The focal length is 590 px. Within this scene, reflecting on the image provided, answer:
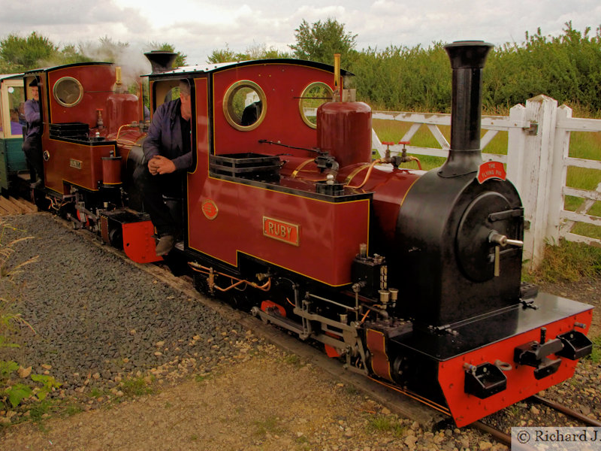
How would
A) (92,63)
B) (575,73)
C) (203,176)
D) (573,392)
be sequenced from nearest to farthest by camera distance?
1. (573,392)
2. (203,176)
3. (92,63)
4. (575,73)

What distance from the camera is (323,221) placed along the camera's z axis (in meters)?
3.86

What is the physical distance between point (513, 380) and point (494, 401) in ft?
0.60

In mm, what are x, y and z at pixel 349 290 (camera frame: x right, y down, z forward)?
(330, 435, 3976)

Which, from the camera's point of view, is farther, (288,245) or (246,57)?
(246,57)

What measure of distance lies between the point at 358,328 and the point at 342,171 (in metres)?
1.23

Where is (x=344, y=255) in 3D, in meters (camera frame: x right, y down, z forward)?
(0.28, 0.20, 3.84)

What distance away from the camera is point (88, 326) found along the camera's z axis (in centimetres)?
523

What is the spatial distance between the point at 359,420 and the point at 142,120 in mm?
6126

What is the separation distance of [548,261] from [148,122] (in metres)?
5.25

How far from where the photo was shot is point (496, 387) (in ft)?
10.7

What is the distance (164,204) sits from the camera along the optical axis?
603 cm

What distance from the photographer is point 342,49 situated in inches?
983

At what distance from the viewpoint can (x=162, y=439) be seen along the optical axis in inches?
140

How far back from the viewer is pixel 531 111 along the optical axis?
6.21 meters

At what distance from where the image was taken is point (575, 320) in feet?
12.6

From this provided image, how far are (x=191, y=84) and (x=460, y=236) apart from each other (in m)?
2.82

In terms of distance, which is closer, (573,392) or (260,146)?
(573,392)

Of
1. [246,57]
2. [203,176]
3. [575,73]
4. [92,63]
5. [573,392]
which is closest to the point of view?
[573,392]

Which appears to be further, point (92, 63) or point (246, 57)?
point (246, 57)

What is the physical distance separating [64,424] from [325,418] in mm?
1627

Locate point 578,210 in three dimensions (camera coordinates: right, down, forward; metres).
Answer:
(2.97, -0.16, 6.30)

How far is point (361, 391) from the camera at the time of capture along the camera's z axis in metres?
4.04
